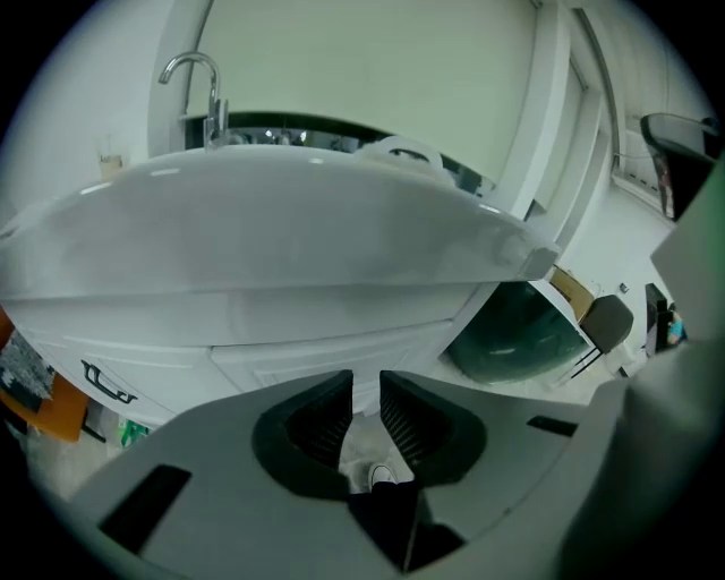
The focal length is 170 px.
Determine whether point (x=331, y=329) is positioned at a distance of less than 33 cm from the camera.
1: No 2: Yes
Answer:
2
What's the z-distance of point (x=283, y=206) from the camera?
1: 3.5 cm 2: 22.1 cm 3: 11.9 cm 4: 6.4 cm
Answer:
4
Which is the closer of the two, point (x=402, y=131) or the drawer at pixel (x=329, y=346)?
1: point (x=402, y=131) 2: the drawer at pixel (x=329, y=346)
Answer:
2
How far from the camera would you say point (x=296, y=218) is?
1: 3.5 cm 2: 13.6 cm 3: 6.9 cm
Answer:
3
Which is closer: point (x=494, y=188), point (x=400, y=173)?
1: point (x=494, y=188) 2: point (x=400, y=173)
Answer:
2
How much is the distance from the drawer at pixel (x=329, y=346) to point (x=494, y=188)?
1: 290.6 cm 2: 193.1 cm 3: 128.3 cm
Answer:
3
